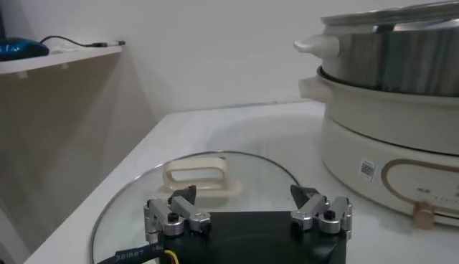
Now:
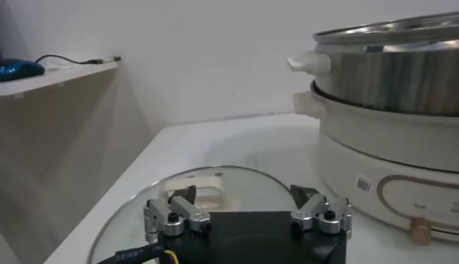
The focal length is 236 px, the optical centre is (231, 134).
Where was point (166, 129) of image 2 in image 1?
[169, 115]
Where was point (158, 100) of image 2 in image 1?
[162, 85]
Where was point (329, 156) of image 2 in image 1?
[334, 141]
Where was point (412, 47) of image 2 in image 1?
[425, 25]
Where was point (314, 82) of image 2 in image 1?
[321, 67]
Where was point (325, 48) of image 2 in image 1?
[334, 30]
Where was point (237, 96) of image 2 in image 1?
[242, 84]
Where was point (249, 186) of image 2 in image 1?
[252, 171]
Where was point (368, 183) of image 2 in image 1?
[373, 167]
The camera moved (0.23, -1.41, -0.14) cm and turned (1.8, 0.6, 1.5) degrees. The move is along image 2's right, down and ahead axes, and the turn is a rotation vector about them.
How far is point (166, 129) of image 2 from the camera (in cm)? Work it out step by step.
In image 1: (169, 115)
Lens distortion: small
Corrected for the turn = (169, 115) rotated by (-1.8, -0.6, -1.5) degrees = (166, 124)
Disparity in y = 124 - 129 = -5 px, too small to triangulate
Depth by eye ≈ 70.2 cm
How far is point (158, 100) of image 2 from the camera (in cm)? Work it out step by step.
In image 1: (162, 85)
Lens distortion: small
Corrected for the turn = (162, 85) rotated by (-1.8, -0.6, -1.5) degrees = (159, 94)
Disparity in y = 94 - 100 = -6 px, too small to triangulate
Depth by eye ≈ 70.4 cm
